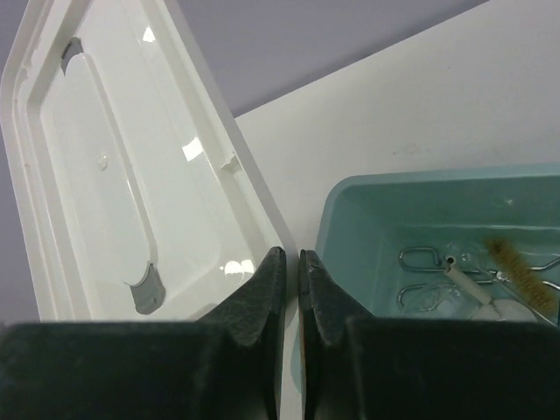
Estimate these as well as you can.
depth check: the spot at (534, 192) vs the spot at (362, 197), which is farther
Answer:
the spot at (362, 197)
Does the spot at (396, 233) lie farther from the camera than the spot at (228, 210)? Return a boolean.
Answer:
true
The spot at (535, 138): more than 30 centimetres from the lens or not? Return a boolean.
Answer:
true
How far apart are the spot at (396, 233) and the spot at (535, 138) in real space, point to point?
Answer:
19.1 centimetres
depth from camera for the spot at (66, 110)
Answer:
27.8 centimetres
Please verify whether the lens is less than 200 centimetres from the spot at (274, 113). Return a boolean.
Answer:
true
